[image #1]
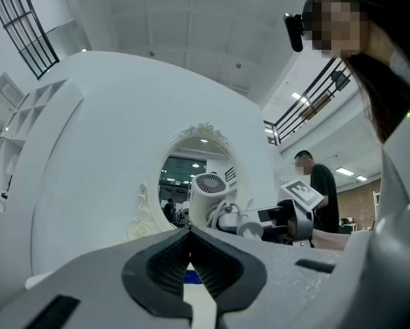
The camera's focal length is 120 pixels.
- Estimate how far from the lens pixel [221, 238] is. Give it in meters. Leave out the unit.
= 0.084
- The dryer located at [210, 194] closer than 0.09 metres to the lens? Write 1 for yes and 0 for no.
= 0
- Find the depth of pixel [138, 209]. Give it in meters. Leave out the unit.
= 0.506
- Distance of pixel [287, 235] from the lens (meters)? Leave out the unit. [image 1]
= 0.155
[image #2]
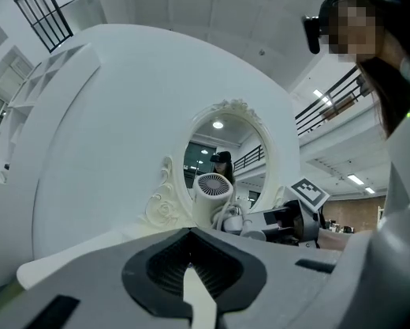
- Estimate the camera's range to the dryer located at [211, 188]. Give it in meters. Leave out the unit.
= 0.206
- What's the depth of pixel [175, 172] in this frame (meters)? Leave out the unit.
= 0.501
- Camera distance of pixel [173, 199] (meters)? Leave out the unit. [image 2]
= 0.478
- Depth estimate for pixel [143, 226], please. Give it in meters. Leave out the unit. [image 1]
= 0.472
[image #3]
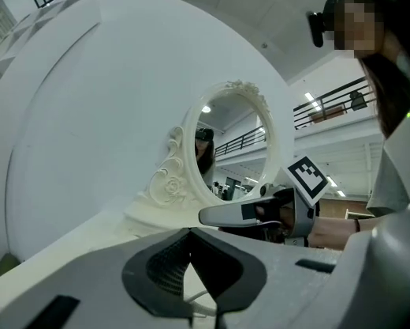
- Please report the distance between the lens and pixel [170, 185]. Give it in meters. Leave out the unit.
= 0.409
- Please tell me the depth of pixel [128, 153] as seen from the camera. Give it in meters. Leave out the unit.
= 0.400
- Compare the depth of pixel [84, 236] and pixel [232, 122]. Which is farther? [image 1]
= pixel [232, 122]
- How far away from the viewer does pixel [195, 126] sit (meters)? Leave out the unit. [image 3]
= 0.484
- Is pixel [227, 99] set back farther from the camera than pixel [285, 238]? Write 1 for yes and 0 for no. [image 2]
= 1
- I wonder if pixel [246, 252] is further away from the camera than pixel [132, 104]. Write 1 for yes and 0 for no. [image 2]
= 0
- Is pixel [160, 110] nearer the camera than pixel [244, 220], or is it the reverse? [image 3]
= pixel [244, 220]
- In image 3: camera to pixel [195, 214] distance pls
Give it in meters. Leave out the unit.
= 0.448
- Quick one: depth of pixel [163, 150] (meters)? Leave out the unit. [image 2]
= 0.550
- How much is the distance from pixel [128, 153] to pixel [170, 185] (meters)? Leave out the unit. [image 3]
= 0.209
